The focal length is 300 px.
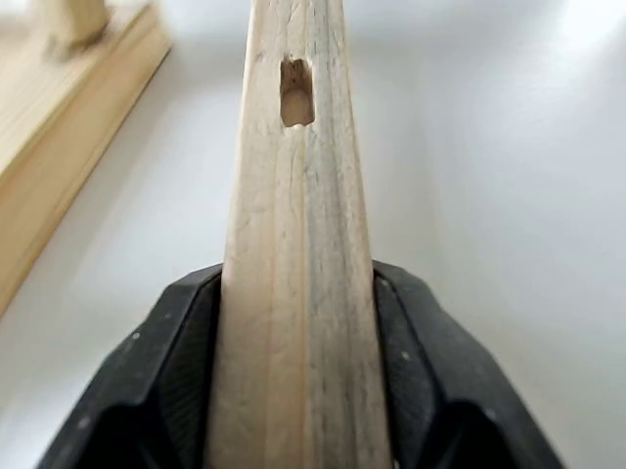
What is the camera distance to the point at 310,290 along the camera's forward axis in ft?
0.24

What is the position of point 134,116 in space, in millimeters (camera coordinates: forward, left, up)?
(163, 93, 74)

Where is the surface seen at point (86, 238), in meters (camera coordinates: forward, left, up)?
(0.121, 0.088, 0.005)

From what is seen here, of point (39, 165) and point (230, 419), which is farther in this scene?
point (39, 165)

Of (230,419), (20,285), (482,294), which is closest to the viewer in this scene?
(230,419)

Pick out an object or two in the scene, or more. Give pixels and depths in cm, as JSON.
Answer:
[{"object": "leg", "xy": [294, 244], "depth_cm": 7.9}]

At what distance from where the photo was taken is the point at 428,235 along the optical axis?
4.01 inches

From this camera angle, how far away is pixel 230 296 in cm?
7.5

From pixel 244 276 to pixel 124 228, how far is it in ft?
0.25

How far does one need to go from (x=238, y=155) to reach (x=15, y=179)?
0.293 feet

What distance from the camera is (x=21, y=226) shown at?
0.375 ft

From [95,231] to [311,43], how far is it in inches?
4.46

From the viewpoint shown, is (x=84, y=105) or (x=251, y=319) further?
(x=84, y=105)

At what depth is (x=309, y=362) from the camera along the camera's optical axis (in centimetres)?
6.7

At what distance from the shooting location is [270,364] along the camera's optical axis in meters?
0.07

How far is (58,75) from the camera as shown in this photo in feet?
0.44

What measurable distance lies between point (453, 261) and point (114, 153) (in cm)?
16.0

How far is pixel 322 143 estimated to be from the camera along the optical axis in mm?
93
